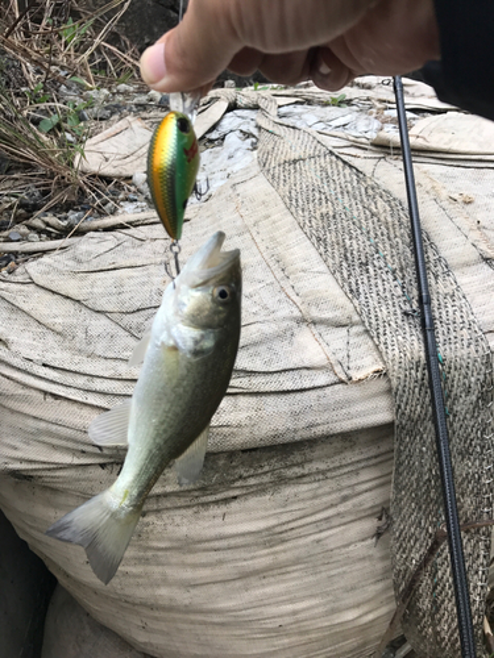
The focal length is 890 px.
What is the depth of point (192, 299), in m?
0.382
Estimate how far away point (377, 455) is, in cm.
55.2
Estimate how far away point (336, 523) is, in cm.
55.4
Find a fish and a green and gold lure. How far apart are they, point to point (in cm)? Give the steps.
Fish: pixel (165, 403), depth: about 38.1 cm
Green and gold lure: pixel (173, 170), depth: about 36.6 cm
Gap across the image: about 9.8 cm
Depth gap = 38.1 - 36.6 = 1.5 cm
Total distance = sqrt(gap across the image^2 + depth gap^2) = sqrt(9.8^2 + 1.5^2) = 9.9 cm
